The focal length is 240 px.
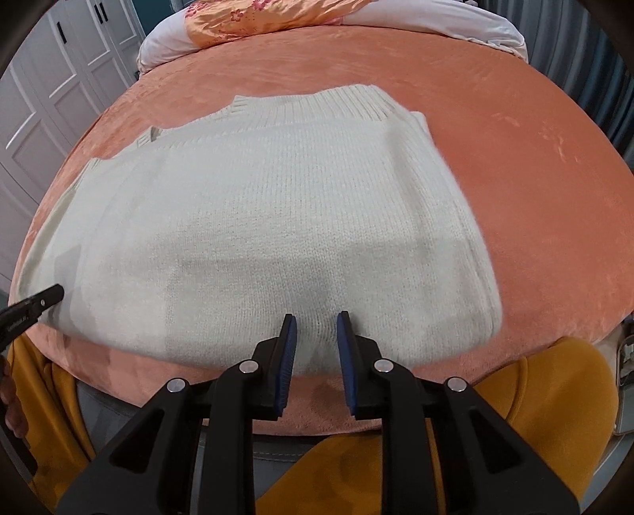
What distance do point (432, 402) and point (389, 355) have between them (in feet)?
0.148

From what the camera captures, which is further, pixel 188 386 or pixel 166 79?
pixel 166 79

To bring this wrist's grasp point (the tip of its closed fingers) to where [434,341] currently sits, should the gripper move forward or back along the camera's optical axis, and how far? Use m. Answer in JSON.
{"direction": "back", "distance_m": 0.023}

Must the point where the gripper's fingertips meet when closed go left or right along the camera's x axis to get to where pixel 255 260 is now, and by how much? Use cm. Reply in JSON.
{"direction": "left", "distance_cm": 3.4}

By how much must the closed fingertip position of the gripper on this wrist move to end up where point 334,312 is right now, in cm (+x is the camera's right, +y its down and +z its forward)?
(0.8, -0.9, -0.9)

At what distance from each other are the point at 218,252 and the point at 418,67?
0.437 meters

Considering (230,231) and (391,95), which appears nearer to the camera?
(230,231)

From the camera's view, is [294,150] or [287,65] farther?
[287,65]

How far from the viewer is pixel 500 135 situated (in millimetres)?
202

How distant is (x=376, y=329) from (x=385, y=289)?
0.021 m

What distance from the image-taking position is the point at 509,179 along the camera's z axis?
171 mm

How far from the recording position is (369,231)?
12.7cm

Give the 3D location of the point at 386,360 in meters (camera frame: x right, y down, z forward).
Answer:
(0.025, 0.036, 0.079)

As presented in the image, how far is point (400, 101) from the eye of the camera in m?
0.239

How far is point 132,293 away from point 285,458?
0.492 feet

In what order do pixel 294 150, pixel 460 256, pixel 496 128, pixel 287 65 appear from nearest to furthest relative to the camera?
pixel 460 256 < pixel 294 150 < pixel 496 128 < pixel 287 65

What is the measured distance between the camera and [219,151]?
6.76 inches

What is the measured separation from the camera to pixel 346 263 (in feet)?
0.408

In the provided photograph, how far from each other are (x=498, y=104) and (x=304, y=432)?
0.466 metres

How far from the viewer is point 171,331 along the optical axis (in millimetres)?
120

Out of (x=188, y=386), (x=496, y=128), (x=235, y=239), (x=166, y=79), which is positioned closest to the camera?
(x=188, y=386)

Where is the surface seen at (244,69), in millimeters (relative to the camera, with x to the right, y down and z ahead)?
(-142, -376, 362)

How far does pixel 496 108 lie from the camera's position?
0.771ft

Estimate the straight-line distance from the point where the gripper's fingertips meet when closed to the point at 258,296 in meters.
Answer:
0.036

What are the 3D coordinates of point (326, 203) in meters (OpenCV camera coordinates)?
(0.006, -0.031, 0.138)

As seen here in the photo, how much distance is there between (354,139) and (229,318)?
0.486ft

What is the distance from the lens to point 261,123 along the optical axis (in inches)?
7.58
